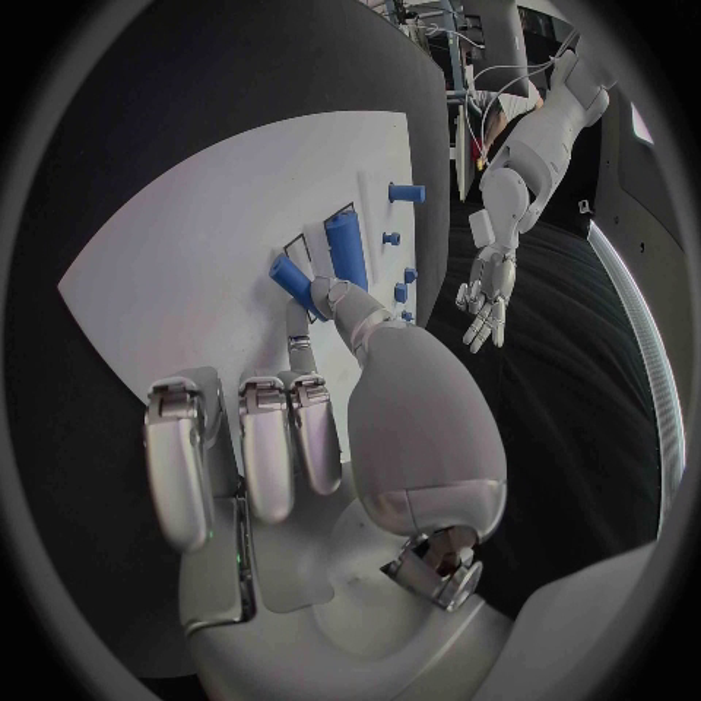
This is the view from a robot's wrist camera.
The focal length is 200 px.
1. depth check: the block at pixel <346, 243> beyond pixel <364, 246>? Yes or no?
No.
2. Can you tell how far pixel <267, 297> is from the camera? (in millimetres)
130 millimetres.
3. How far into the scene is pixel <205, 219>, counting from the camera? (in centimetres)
8.4 centimetres.
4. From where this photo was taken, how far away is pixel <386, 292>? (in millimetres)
277 millimetres.
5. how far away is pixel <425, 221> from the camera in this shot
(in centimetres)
38.5 centimetres.
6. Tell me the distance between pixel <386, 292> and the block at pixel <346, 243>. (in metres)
0.145 metres.
